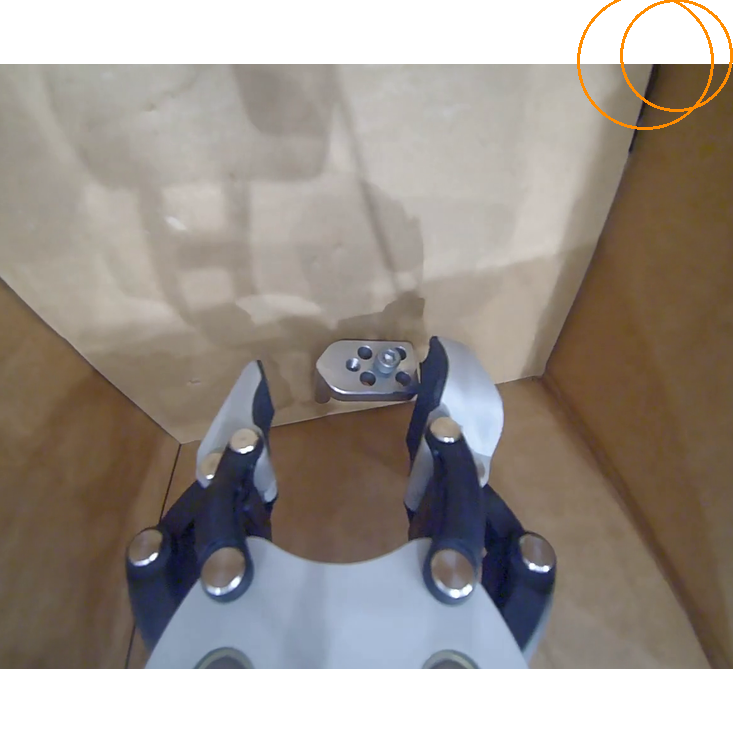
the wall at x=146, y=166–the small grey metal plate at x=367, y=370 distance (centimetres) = 9.6
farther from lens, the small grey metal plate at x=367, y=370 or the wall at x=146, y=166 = small grey metal plate
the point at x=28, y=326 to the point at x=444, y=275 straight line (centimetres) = 15.6
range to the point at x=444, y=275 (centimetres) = 11.4
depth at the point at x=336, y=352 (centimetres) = 12.7
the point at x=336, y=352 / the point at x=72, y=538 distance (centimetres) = 12.2
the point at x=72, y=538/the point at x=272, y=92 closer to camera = point at x=272, y=92
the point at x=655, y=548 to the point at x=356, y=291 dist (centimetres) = 15.5
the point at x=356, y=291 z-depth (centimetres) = 11.4
